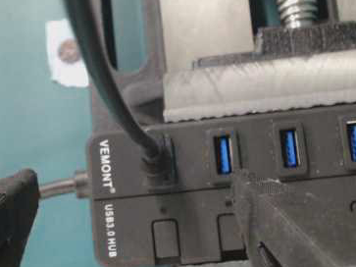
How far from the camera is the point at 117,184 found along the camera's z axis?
8.00 inches

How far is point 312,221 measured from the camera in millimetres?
109

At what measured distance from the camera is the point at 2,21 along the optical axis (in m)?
0.28

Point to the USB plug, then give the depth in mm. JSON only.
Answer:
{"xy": [159, 166], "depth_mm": 185}

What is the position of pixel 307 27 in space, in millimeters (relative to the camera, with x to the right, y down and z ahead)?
(43, -35, 220)

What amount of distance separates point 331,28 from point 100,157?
88mm

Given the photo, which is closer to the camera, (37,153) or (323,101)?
(323,101)

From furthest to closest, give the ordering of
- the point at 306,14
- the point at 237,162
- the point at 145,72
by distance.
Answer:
1. the point at 145,72
2. the point at 306,14
3. the point at 237,162

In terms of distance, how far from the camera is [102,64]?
0.315 ft

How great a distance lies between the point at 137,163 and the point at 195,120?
2.4cm

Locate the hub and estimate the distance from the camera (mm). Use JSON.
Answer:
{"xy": [194, 211], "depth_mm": 201}

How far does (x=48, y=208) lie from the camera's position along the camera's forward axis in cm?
26.0

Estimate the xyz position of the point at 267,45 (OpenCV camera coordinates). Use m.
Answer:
(0.030, -0.029, 0.218)

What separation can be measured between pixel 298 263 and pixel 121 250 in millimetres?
104

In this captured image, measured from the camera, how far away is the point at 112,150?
0.674 feet

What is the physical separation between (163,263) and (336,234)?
107 mm

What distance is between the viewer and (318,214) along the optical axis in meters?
0.11

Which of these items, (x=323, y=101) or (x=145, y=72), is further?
(x=145, y=72)

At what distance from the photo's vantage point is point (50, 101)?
26.8cm
